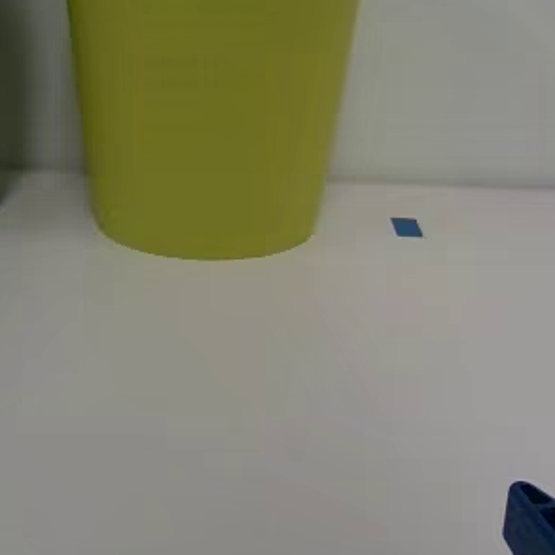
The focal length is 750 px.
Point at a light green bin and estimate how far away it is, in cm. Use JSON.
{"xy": [211, 23], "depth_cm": 39.7}
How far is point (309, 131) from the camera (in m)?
0.455
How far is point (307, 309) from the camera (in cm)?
41.1
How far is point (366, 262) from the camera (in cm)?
47.3
